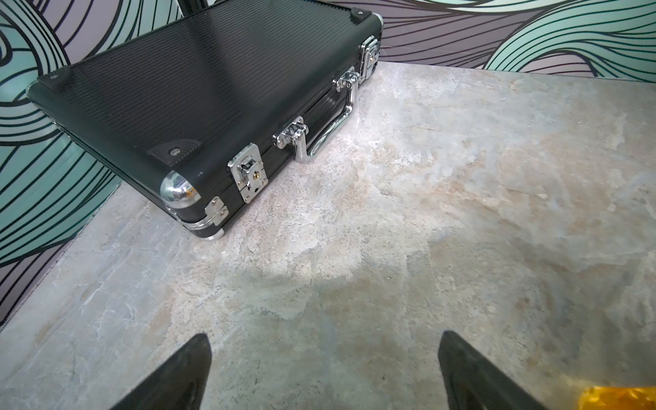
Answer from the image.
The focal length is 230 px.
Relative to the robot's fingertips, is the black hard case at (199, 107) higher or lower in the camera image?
Higher.
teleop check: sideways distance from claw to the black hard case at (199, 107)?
3.7 inches left.
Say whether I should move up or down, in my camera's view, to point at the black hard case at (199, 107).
Up.
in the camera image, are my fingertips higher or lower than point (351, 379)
Higher.
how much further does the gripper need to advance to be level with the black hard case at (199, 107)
5.0 inches.
